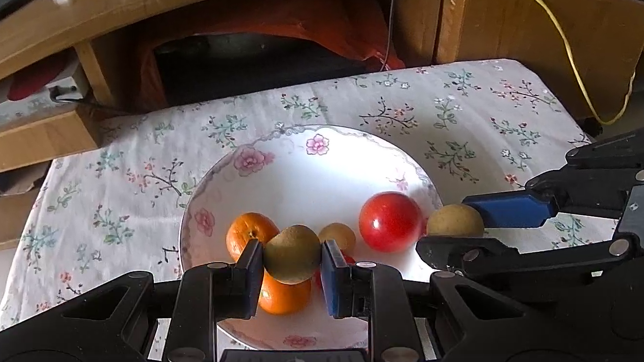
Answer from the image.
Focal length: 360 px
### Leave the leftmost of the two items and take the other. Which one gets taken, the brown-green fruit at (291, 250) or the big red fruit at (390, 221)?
the big red fruit

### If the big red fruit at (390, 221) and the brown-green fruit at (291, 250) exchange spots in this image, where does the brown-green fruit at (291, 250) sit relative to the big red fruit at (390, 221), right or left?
right

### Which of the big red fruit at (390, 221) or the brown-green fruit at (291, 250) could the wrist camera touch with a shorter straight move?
the brown-green fruit

